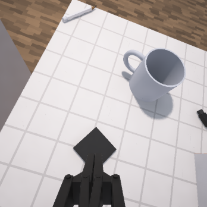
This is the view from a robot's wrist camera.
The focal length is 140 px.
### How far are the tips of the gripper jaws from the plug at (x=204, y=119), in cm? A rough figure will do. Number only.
28

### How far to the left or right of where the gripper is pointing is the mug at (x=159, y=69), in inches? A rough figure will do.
5 to the right

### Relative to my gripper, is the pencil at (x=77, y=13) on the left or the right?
left

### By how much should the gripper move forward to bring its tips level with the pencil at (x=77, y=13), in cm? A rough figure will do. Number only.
22

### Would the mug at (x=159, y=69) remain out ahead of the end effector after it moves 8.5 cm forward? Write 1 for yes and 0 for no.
1

